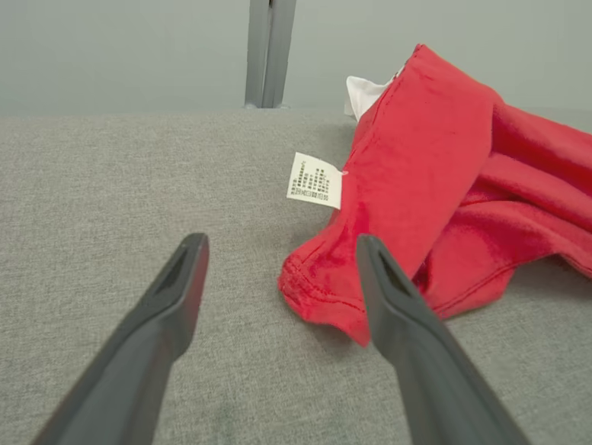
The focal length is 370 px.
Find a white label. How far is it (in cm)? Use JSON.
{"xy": [317, 178], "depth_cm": 20.0}
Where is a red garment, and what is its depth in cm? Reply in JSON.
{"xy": [489, 190], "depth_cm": 23.4}
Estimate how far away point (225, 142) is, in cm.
32.7
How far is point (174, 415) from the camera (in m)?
0.156
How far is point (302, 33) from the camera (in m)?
0.643
